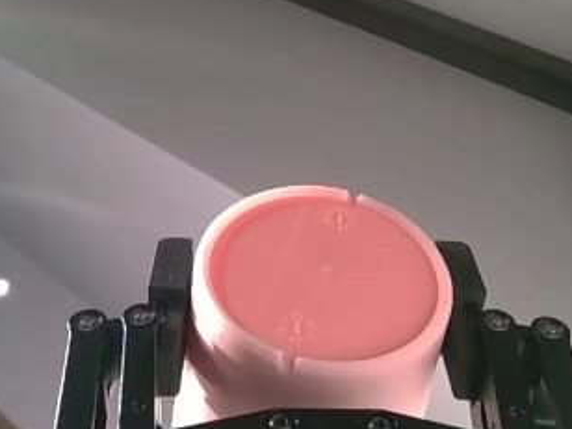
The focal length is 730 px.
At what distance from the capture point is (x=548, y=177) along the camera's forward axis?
2.724 ft

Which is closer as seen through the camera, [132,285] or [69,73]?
[69,73]

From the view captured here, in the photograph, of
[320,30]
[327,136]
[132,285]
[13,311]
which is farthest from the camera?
[13,311]

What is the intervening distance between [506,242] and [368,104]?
26.0cm

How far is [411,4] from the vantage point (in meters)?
1.026

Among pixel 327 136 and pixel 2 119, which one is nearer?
pixel 327 136

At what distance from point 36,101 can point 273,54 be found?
1.082ft

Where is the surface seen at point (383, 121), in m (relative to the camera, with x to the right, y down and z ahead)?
(0.118, -0.114, 0.892)

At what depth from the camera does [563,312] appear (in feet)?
2.270

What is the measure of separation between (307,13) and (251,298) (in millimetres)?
974

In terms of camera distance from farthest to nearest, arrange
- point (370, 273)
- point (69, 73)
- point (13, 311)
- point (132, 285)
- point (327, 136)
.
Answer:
point (13, 311) > point (132, 285) > point (69, 73) > point (327, 136) > point (370, 273)

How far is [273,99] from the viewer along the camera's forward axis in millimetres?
919

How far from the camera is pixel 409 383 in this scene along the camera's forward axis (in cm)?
14.3

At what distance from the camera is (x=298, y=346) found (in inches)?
5.33

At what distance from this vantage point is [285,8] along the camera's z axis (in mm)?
1077

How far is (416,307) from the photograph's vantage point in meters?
0.146

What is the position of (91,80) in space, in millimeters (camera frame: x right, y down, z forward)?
(-253, -175, 939)

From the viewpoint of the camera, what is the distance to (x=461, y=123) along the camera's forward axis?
89.6 cm

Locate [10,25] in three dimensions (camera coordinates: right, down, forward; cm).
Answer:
(-39.9, -27.4, 103.2)

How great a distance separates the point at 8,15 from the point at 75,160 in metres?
0.252

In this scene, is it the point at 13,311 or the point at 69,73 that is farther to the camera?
the point at 13,311

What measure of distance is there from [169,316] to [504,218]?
0.680 meters

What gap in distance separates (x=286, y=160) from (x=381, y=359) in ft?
2.320
